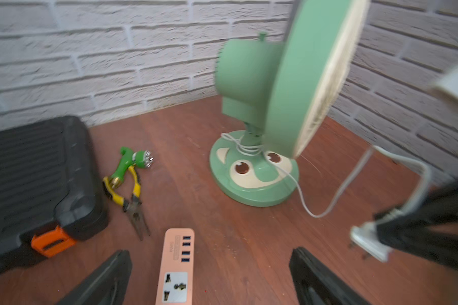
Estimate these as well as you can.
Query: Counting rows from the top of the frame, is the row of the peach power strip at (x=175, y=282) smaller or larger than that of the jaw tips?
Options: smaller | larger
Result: larger
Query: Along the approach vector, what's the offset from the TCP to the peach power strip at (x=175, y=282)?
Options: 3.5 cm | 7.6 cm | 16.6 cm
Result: 7.6 cm
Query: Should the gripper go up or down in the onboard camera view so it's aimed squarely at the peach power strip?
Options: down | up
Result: down
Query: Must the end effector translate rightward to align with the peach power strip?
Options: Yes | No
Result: No
